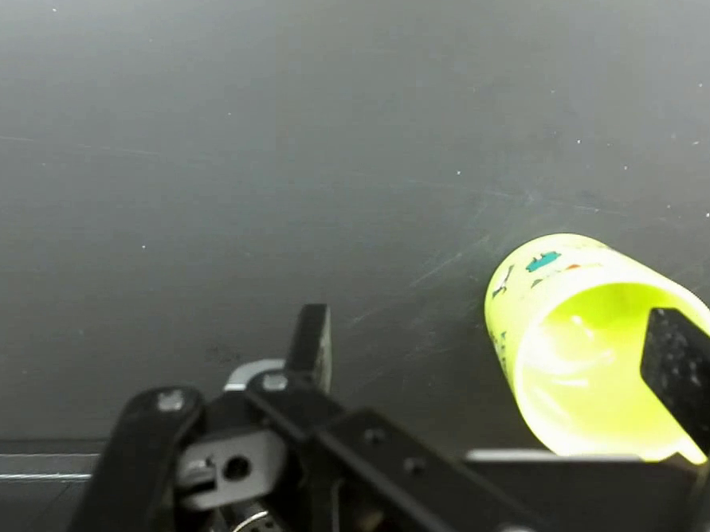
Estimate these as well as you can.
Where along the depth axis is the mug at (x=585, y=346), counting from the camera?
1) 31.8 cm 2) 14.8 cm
1
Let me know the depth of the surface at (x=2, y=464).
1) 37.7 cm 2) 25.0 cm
1
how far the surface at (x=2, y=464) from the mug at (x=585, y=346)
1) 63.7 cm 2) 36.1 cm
2
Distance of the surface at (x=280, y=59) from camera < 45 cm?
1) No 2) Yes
2
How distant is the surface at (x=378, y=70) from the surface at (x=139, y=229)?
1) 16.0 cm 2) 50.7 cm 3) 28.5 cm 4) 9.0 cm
1
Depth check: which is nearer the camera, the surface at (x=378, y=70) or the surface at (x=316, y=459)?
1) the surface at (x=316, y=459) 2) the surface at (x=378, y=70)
1
